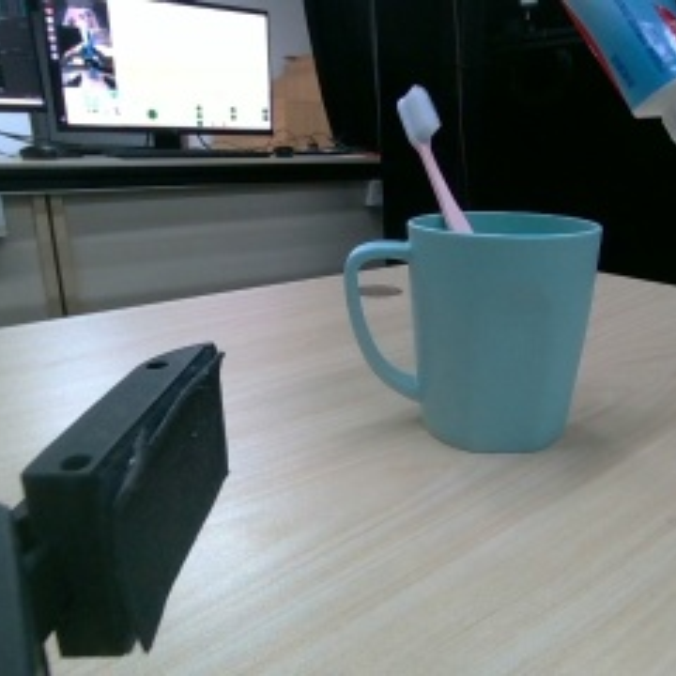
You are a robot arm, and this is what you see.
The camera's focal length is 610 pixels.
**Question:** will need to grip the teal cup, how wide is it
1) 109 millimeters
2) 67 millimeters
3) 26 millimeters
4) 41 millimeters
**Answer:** 1

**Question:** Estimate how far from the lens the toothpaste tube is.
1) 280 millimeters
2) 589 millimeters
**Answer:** 1

